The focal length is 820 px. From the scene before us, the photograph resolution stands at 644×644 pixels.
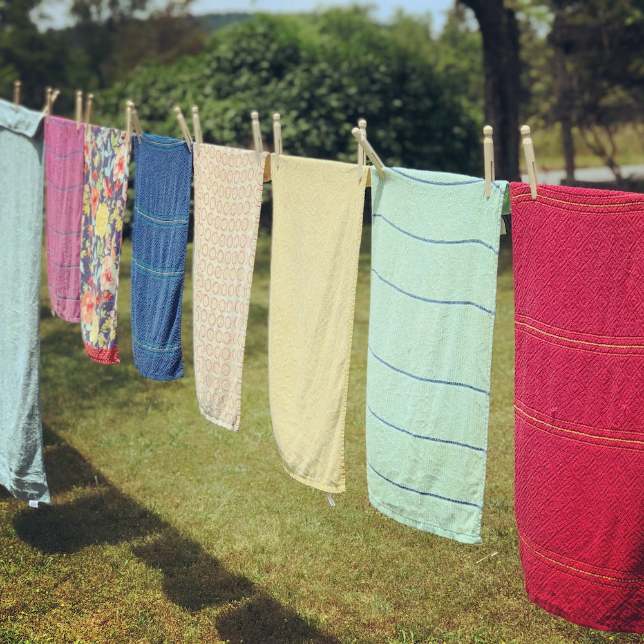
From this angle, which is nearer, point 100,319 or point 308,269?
point 308,269

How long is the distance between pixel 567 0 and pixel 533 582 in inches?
519

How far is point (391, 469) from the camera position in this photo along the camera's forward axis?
2375 mm

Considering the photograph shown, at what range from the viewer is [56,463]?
487cm

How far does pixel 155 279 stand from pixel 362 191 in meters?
1.08

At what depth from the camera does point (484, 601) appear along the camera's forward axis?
3.42m

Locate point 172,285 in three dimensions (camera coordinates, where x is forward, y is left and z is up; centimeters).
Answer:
(305, 56, 14)

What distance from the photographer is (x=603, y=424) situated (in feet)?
6.55

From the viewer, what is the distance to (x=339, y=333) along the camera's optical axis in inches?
97.3

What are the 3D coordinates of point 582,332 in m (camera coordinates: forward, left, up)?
(1.97, -0.62, -0.03)

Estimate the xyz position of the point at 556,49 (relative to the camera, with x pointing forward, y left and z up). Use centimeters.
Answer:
(1172, -334, 388)

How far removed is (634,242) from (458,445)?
0.71 metres

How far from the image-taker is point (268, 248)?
11.2 metres

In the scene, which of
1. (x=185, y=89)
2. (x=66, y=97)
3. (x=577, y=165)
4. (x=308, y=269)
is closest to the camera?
(x=308, y=269)

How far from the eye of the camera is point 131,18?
2639 cm

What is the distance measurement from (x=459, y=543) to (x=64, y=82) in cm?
1969

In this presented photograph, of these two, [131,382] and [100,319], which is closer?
[100,319]

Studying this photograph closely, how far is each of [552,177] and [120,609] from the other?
20.3 meters

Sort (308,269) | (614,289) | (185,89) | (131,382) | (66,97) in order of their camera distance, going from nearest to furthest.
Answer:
(614,289) → (308,269) → (131,382) → (185,89) → (66,97)

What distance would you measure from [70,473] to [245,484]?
1.05 meters

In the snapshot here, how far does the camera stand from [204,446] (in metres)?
5.02

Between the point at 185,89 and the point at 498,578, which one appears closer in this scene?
the point at 498,578

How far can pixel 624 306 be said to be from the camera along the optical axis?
1913 mm
